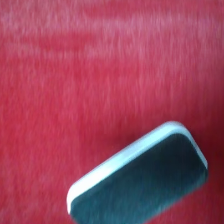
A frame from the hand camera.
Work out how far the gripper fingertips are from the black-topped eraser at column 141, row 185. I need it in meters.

0.177 metres

